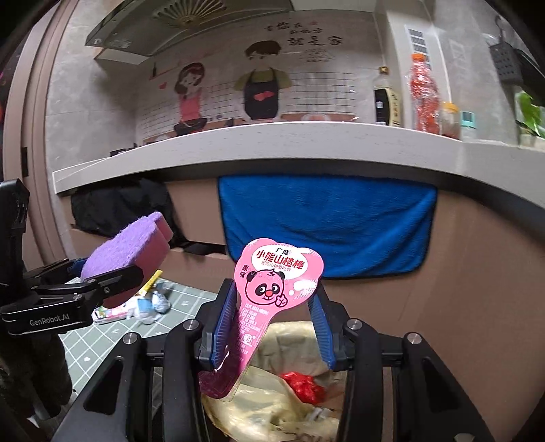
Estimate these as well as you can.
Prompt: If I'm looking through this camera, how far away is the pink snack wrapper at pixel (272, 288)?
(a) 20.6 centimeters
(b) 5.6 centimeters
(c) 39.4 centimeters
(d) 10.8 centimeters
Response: d

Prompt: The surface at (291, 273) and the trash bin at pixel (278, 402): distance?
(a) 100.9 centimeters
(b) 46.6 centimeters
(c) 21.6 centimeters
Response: c

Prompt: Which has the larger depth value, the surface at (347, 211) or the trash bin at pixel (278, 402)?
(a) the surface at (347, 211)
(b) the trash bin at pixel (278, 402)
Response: a

